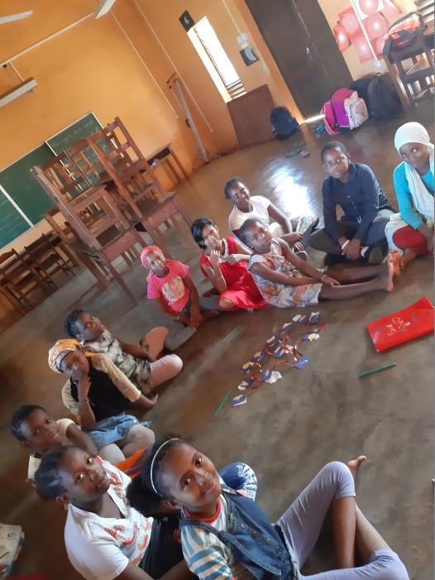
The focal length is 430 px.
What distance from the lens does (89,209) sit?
6.83m

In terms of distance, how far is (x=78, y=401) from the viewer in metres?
2.91

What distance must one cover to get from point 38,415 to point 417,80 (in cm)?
584

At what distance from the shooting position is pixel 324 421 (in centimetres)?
234

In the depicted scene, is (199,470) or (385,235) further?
(385,235)

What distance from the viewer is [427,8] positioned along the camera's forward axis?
5.43m

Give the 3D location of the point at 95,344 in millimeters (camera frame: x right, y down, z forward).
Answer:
(-910, 407, 3219)

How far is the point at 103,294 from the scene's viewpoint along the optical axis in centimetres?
628

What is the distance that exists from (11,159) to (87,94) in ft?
7.16

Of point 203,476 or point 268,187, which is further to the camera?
point 268,187

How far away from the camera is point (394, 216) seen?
300cm

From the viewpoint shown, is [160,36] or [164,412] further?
[160,36]

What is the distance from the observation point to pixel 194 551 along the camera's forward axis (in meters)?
1.32

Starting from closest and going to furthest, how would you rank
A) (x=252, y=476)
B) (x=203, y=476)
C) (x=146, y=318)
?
1. (x=203, y=476)
2. (x=252, y=476)
3. (x=146, y=318)

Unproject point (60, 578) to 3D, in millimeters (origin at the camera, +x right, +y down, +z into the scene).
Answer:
(-893, 1644, 2457)

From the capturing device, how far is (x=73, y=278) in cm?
819

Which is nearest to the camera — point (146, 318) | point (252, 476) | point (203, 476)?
point (203, 476)

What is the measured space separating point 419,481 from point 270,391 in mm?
1111

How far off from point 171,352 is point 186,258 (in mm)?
1877

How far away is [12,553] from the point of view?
2697 millimetres

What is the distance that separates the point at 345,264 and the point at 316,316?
2.17 ft

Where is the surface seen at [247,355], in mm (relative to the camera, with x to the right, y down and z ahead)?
(227, 491, 3242)

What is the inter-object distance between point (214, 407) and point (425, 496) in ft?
4.95
